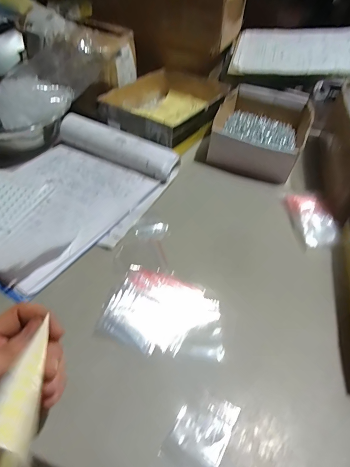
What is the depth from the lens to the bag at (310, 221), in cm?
49.9
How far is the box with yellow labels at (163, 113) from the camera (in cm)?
66.0
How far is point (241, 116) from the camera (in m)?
0.62
